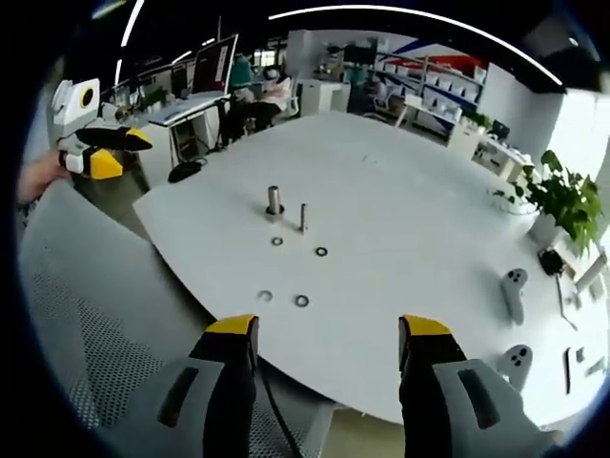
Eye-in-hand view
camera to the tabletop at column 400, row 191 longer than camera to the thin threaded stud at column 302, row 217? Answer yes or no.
yes
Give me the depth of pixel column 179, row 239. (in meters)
0.323 meters
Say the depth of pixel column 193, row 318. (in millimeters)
229 millimeters
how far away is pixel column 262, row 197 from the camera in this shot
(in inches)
16.7 inches
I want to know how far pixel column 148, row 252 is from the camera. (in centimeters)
28.9 centimeters
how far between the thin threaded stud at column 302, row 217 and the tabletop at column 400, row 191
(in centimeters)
29.9 centimeters
